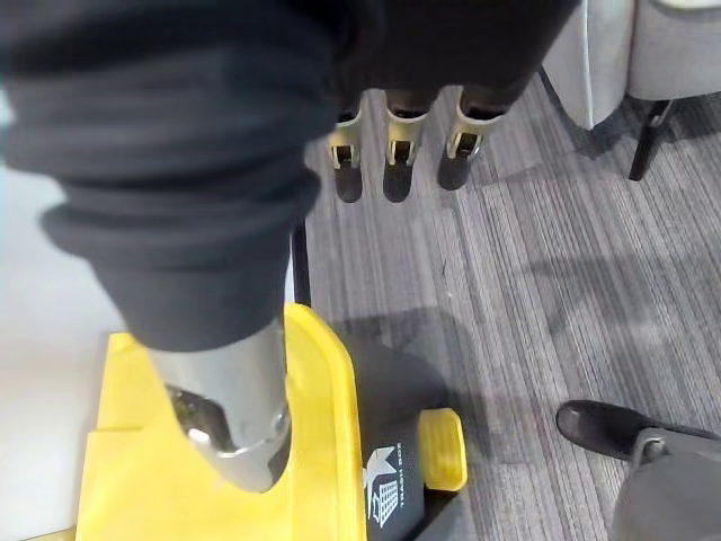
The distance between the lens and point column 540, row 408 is 0.54 meters.
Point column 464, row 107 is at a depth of 0.12 meters.
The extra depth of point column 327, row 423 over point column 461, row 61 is 0.16 meters.
